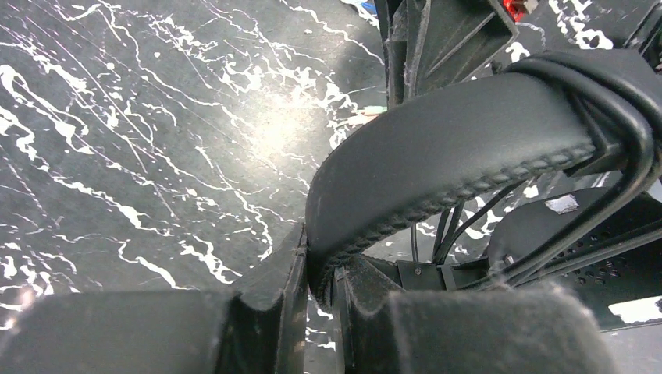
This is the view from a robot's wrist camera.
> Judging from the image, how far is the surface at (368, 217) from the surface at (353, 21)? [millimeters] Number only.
331
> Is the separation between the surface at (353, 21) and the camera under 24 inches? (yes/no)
Yes
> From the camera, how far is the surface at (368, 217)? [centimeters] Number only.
8.6
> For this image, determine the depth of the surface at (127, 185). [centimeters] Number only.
35.2
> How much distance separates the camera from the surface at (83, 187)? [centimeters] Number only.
34.9
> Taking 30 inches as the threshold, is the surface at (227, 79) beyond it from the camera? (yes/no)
No
